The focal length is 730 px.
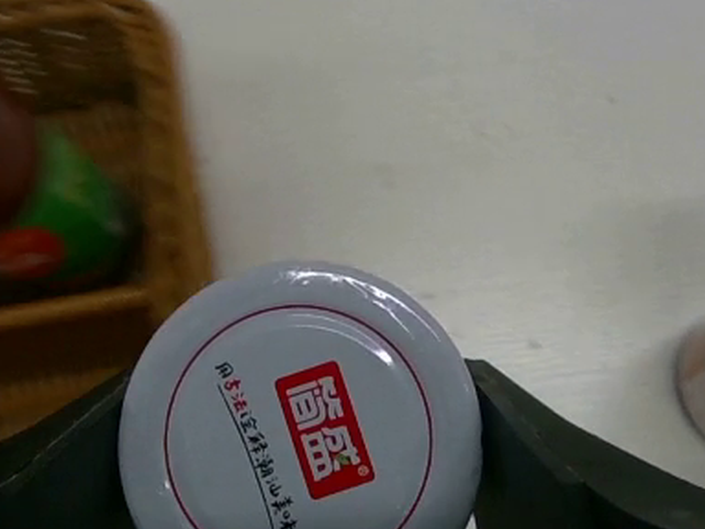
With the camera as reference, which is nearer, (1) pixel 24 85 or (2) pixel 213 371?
(2) pixel 213 371

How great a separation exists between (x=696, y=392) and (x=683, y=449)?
0.027 m

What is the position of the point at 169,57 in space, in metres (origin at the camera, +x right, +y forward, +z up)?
(-0.067, 0.264, 0.075)

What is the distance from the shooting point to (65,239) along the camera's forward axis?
0.238 metres

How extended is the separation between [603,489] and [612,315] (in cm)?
22.9

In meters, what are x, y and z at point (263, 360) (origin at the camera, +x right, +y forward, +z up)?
(-0.015, 0.120, -0.016)

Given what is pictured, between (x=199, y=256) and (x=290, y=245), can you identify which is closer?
(x=199, y=256)

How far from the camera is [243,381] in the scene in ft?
0.392

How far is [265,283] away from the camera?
123 mm

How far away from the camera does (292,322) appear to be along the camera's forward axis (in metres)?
0.121

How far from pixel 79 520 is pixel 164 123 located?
0.588 feet

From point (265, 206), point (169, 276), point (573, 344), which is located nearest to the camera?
point (169, 276)

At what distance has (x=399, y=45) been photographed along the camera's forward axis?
1.105ft

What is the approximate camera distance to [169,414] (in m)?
0.118

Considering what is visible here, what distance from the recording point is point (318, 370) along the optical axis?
0.393 feet

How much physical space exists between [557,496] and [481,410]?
0.130 feet

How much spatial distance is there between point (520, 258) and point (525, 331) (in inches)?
1.23

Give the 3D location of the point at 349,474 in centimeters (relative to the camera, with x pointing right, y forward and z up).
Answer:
(-0.1, 11.7, -3.4)

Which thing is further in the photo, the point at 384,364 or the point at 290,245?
the point at 290,245

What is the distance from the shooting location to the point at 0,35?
278mm

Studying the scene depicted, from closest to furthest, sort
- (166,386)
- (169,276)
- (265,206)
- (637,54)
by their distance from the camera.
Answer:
(166,386) → (169,276) → (265,206) → (637,54)

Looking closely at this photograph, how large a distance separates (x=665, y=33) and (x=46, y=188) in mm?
277

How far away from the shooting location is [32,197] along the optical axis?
0.214 metres
